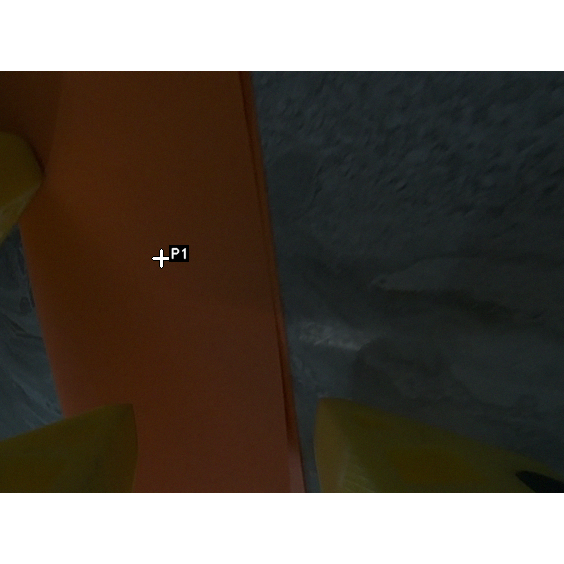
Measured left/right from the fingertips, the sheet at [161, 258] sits 1.6 centimeters to the left.
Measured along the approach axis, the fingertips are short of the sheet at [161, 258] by 3.7 centimeters.
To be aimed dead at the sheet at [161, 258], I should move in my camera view up.
